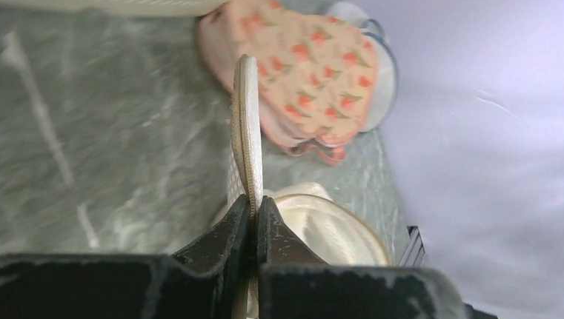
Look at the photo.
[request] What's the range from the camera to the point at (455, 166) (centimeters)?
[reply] Roughly 68.1 centimetres from the viewpoint.
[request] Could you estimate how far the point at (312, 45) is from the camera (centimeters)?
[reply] Close to 43.2 centimetres.
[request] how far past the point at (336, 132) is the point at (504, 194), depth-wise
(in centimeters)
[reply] 17.4 centimetres behind.
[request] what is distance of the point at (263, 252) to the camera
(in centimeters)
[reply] Looks like 8.2 centimetres.
